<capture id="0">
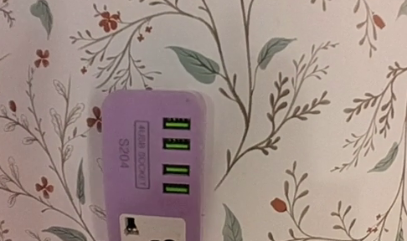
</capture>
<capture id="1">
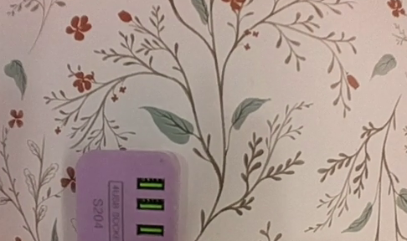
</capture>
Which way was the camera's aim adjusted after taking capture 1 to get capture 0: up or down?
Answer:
down
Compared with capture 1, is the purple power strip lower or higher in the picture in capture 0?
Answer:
higher
